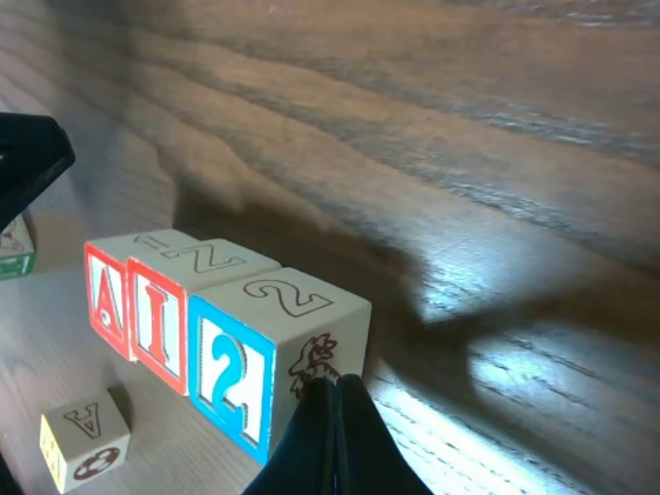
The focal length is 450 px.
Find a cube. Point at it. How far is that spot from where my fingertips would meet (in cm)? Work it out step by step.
Where the fingertips would meet: pixel (328, 410), depth ≈ 9.5 cm
Cube: pixel (280, 324), depth ≈ 8.9 cm
Forward = object depth - fingertip depth = 8.9 - 9.5 = -0.6 cm
Right of the fingertips ≈ -0.9 cm
Down from the fingertips ≈ -1.9 cm
Total distance = sqrt(forward^2 + right^2 + down^2) = sqrt((-0.6)^2 + (-0.9)^2 + (-1.9)^2) = 2.2 cm
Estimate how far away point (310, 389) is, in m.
0.09
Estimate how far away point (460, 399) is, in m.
0.09
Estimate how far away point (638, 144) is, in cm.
6.5
